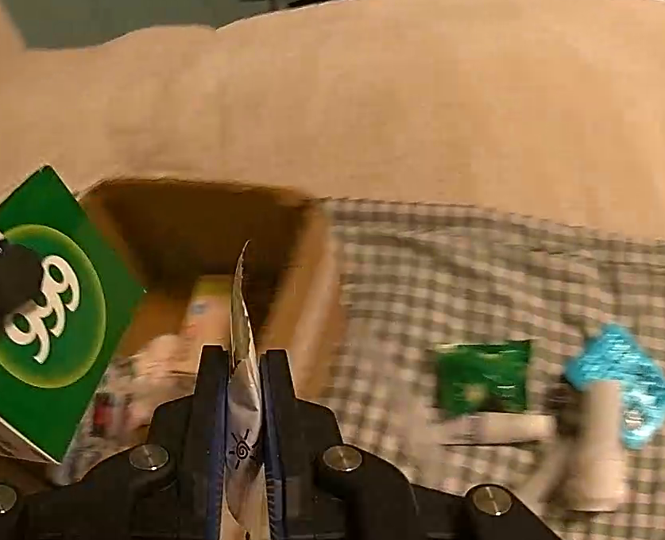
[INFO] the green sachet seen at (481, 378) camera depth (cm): 36.7
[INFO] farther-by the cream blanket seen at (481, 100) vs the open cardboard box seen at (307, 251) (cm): 17.1
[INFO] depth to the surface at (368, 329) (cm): 43.0
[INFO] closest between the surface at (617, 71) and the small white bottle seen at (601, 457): small white bottle seen at (601, 457)
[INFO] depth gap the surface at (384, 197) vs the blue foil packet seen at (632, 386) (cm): 15.3
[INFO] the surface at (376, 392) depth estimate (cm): 39.2
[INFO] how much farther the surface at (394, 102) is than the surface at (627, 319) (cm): 13.0
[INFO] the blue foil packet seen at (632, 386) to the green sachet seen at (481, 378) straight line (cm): 13.3
